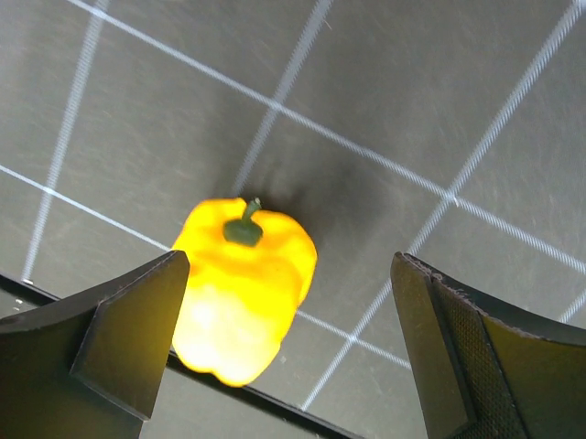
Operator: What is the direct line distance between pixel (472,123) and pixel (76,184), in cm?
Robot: They're about 23.0 centimeters apart.
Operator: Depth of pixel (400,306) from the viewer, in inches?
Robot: It's roughly 5.3 inches from the lens.
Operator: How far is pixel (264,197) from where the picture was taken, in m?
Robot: I'd estimate 0.209 meters.
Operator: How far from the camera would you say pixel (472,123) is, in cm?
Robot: Estimated at 18.7 centimeters.
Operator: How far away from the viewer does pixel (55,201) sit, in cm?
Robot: Somewhere near 22.1 centimeters.
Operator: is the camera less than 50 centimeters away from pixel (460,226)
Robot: Yes
